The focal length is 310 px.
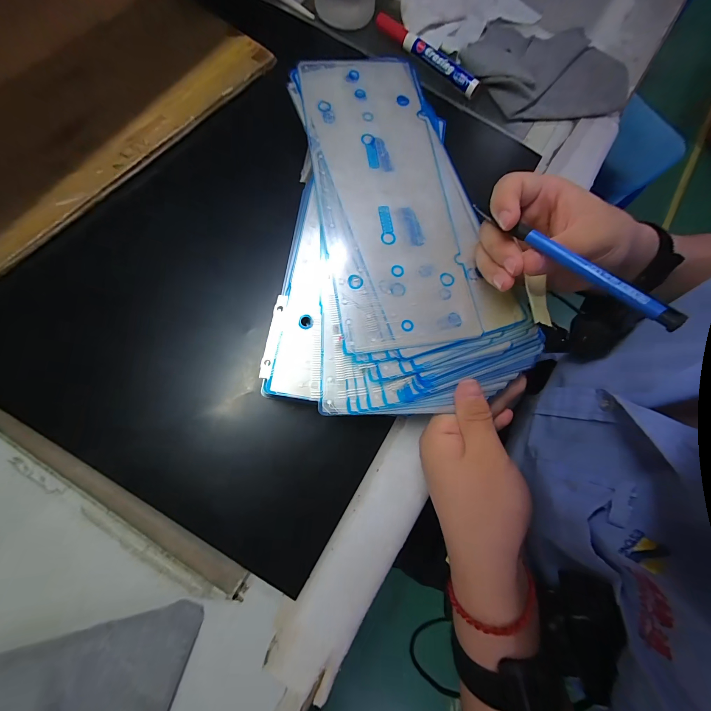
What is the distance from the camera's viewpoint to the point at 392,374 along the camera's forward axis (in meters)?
0.219

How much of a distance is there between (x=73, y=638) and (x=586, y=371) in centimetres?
43.3

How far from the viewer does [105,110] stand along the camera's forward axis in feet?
0.919

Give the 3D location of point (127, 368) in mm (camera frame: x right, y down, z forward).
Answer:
(-410, 24, 549)

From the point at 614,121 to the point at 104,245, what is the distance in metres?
0.724

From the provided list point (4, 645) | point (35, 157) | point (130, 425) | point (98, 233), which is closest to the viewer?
point (4, 645)

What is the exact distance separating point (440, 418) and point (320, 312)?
11.8 centimetres

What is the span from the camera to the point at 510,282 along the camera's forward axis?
0.209m

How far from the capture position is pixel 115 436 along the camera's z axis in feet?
1.723

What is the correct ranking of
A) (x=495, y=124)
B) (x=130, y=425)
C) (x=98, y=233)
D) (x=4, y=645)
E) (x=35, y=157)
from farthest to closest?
(x=130, y=425)
(x=98, y=233)
(x=495, y=124)
(x=35, y=157)
(x=4, y=645)

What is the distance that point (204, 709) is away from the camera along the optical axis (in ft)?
0.862

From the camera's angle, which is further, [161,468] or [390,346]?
[161,468]

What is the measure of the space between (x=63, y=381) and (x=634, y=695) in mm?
714

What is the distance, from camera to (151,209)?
47.7 cm

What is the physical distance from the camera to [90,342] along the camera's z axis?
51.5 cm

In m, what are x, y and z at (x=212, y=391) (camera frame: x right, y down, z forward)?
(-0.294, 0.074, 0.627)

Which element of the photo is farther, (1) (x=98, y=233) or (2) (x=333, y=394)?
(1) (x=98, y=233)

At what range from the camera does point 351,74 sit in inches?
11.16

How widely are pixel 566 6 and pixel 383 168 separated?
479 millimetres

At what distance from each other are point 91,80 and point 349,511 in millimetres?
446

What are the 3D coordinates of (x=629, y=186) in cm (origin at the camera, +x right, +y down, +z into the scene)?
(79.5, -49.0, 88.5)

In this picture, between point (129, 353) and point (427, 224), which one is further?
point (129, 353)

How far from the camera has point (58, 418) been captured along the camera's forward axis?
0.484 metres
